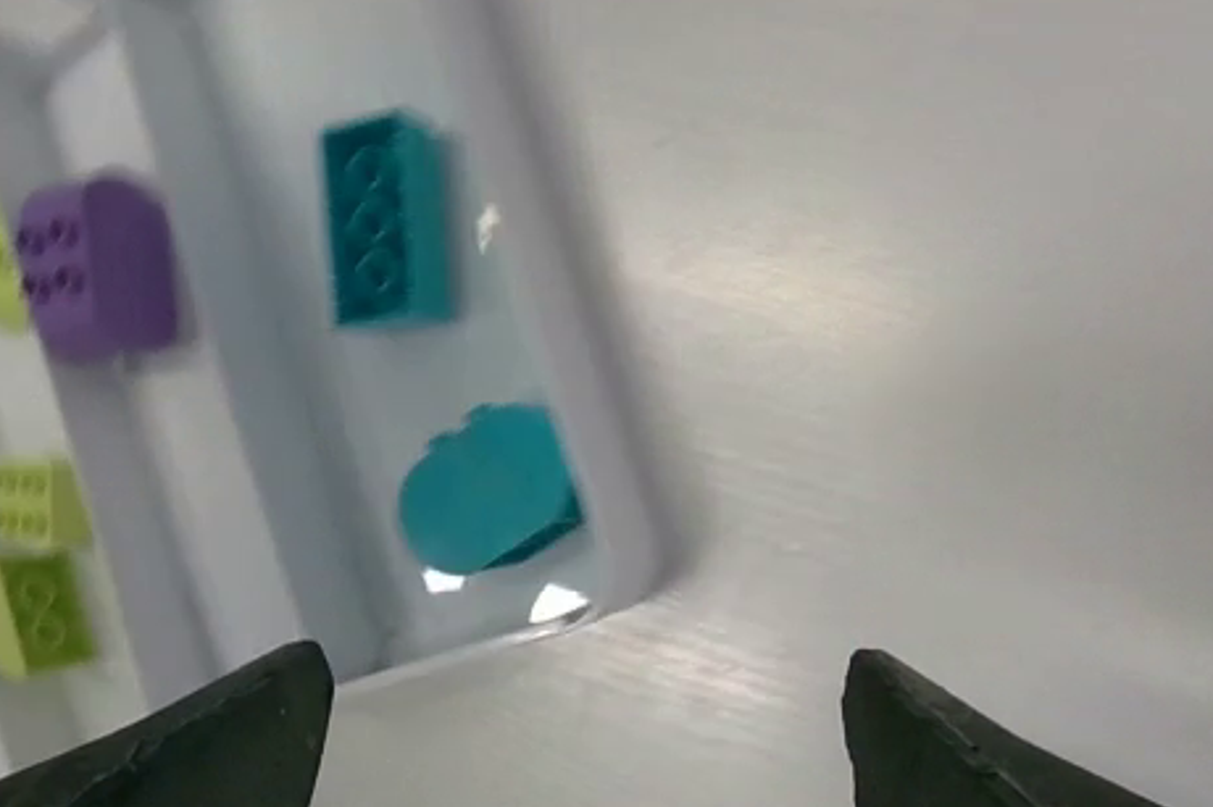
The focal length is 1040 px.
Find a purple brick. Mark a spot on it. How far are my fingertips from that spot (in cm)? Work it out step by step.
Where the fingertips would meet: pixel (580, 672), depth ≈ 14.9 cm
Purple brick: pixel (90, 240), depth ≈ 34.6 cm
Ahead = object depth − fingertip depth = 34.6 − 14.9 = 19.7 cm
Right of the fingertips ≈ -17.2 cm
Down from the fingertips ≈ -12.1 cm
Straight-line distance = √(ahead² + right² + down²) = √(19.7² + (-17.2)² + (-12.1)²) = 28.8 cm
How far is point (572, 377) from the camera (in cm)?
30.3
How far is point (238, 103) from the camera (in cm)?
36.3
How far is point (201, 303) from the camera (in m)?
0.338
